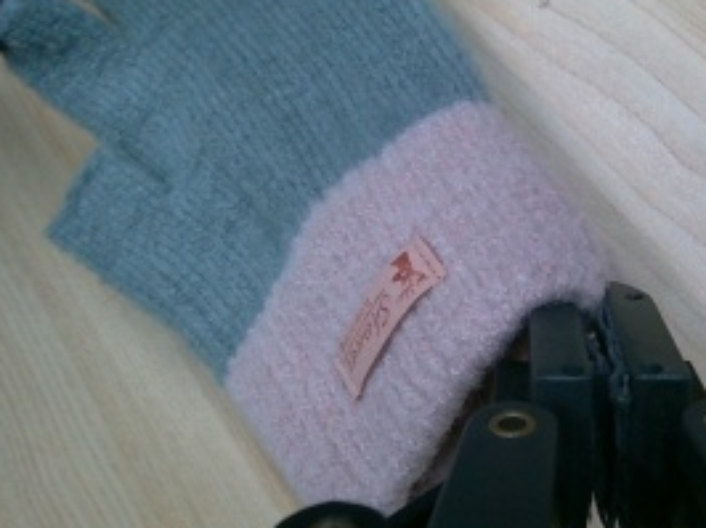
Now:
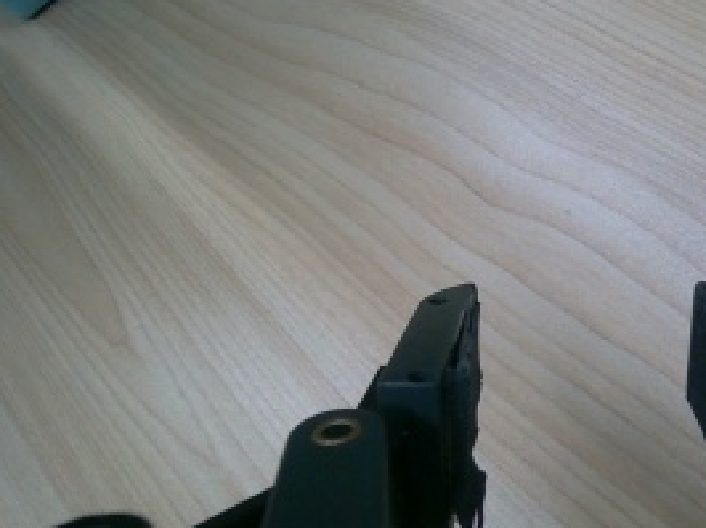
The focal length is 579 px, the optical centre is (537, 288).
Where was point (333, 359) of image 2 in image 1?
hidden
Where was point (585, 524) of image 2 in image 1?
out of view
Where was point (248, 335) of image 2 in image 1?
hidden
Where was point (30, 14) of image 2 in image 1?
out of view
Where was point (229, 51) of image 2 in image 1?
out of view
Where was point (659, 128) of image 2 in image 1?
out of view
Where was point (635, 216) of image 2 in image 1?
out of view
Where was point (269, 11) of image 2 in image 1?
out of view
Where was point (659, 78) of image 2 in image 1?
out of view
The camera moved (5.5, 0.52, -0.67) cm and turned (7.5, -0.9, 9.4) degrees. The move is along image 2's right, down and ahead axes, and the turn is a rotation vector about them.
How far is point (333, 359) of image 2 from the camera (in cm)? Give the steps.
Same point in image 1: hidden, so can't triangulate
Depth ≈ 16.5 cm
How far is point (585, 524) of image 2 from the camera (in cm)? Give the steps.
Same point in image 1: out of view, so can't triangulate
Depth ≈ 14.0 cm
